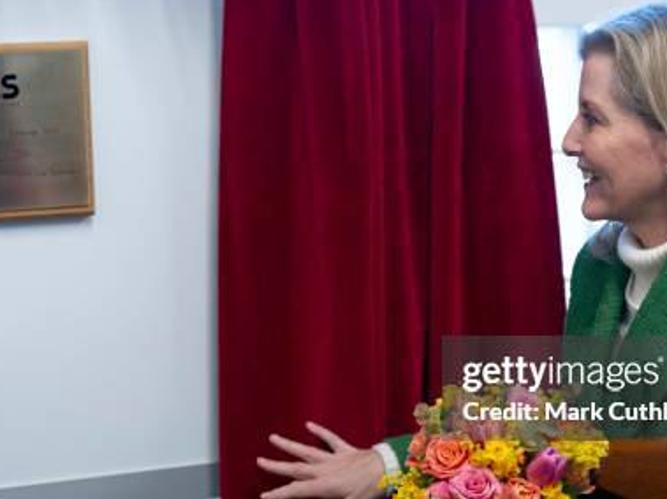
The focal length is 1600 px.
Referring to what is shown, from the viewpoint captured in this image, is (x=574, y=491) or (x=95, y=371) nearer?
(x=574, y=491)

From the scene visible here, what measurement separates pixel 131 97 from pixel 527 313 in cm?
82

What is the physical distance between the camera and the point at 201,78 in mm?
2851

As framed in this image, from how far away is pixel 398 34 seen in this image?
2799 millimetres

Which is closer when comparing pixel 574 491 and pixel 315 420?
pixel 574 491

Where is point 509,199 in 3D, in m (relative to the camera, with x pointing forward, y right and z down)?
(2.92, 0.32, -0.09)

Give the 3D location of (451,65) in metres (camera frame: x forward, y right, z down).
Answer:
(2.84, 0.21, -0.33)

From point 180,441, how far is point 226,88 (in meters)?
0.65

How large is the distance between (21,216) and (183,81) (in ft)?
1.23

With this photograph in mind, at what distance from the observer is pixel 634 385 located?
8.27ft

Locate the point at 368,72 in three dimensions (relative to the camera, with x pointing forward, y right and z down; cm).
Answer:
(275, 6, -30)

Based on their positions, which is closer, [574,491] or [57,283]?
[574,491]

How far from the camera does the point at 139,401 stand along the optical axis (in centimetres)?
287

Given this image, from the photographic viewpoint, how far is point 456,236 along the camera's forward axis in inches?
113

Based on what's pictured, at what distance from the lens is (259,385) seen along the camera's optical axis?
9.28 feet

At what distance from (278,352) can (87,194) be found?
0.44 metres

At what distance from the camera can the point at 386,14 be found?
2.80m

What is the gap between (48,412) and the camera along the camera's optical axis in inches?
110

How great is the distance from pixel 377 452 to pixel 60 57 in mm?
865

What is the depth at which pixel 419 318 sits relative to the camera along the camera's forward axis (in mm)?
2886

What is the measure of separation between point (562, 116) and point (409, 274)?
67cm
